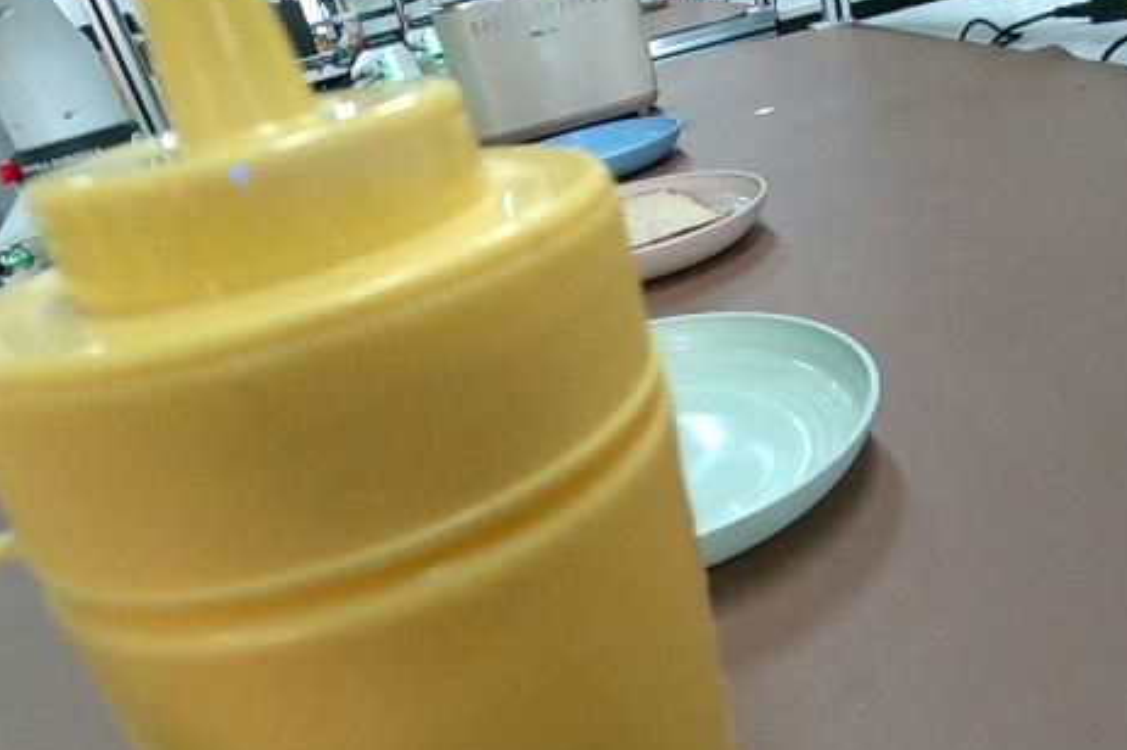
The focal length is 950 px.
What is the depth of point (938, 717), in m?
0.236
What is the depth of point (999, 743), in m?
0.224
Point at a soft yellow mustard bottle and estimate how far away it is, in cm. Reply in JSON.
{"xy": [320, 432], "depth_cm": 6.9}
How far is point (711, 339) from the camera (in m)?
0.438
